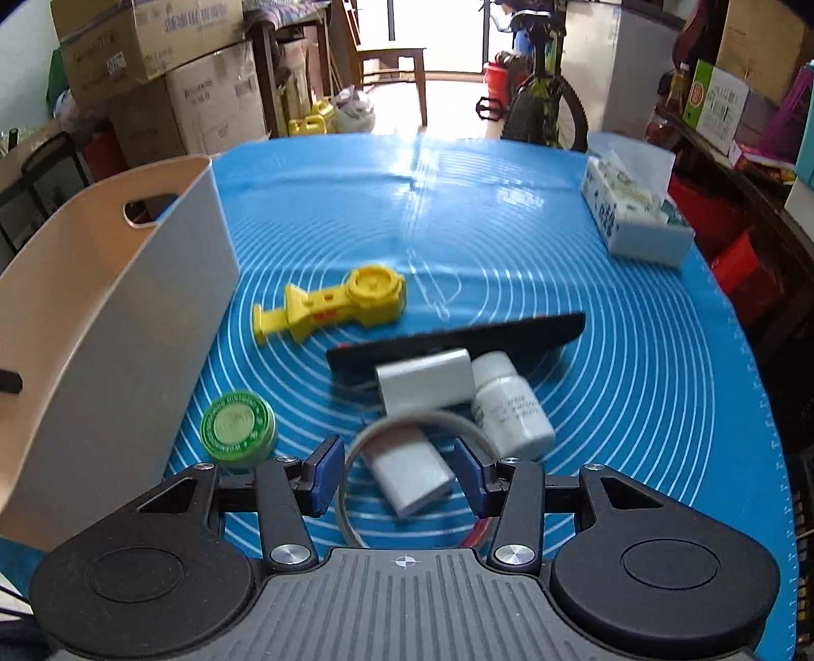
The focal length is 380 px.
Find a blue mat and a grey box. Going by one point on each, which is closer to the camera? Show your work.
Blue mat: pixel (635, 381), depth ≈ 23.7 cm
Grey box: pixel (424, 378), depth ≈ 19.6 cm
Compare the depths: 19.6 < 23.7
Closer: grey box
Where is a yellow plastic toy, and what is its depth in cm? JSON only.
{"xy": [336, 302], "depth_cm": 26.4}
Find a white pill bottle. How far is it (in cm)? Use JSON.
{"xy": [511, 406], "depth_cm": 19.1}
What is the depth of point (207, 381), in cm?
24.8
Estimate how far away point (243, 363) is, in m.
0.256
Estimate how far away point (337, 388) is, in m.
0.243
